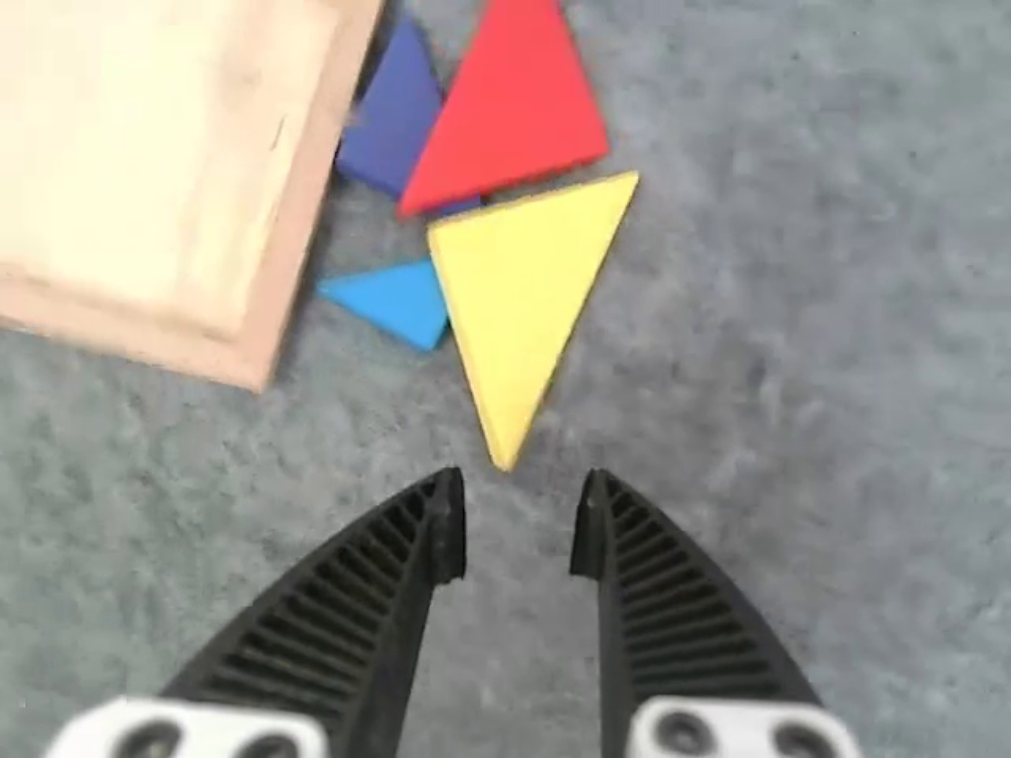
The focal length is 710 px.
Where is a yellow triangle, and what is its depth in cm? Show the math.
Location: (522, 288)
Endpoints: (434, 261), (575, 324)
Apparent size = sqrt((575 - 434)^2 + (324 - 261)^2) = 154 px
True size ≈ 4.4 cm
Depth = focal length * true size / apparent size = 710 * 4.4 / 154 = 20.3 cm
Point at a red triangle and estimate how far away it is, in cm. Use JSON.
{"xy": [509, 108], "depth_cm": 21.0}
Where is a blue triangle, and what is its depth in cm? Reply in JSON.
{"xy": [390, 299], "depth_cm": 19.7}
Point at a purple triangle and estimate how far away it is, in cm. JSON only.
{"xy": [390, 120], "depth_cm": 20.1}
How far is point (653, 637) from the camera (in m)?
0.090
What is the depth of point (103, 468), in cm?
18.7
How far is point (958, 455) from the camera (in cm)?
24.1
